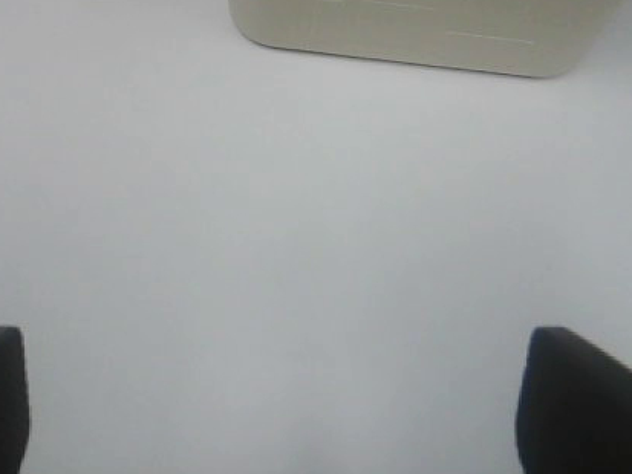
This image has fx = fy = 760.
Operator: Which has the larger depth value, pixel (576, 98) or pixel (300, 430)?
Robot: Farther: pixel (576, 98)
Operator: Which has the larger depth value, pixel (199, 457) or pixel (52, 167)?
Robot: Farther: pixel (52, 167)
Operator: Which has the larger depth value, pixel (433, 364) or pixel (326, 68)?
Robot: Farther: pixel (326, 68)
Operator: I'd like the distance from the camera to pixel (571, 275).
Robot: Roughly 15.6 in from the viewpoint.
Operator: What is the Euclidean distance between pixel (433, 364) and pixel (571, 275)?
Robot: Close to 3.5 in.
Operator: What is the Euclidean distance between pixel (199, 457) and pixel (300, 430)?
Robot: It's about 1.8 in.
